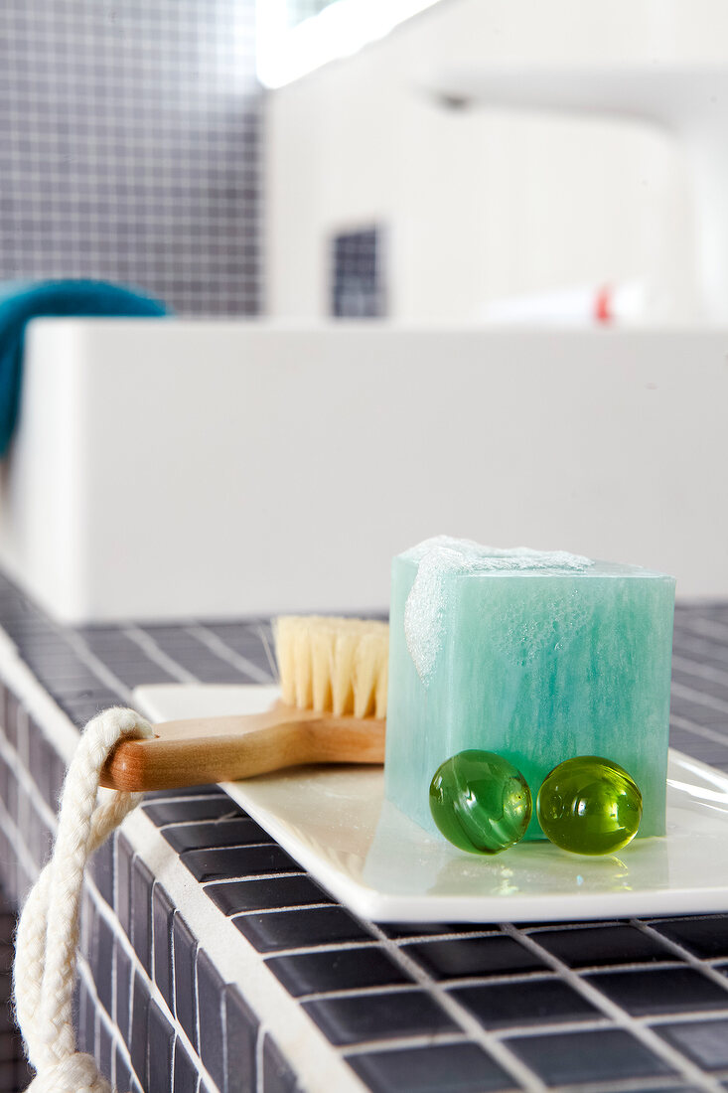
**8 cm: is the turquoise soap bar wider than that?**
no

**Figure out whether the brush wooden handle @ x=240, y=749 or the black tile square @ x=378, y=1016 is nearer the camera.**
the black tile square

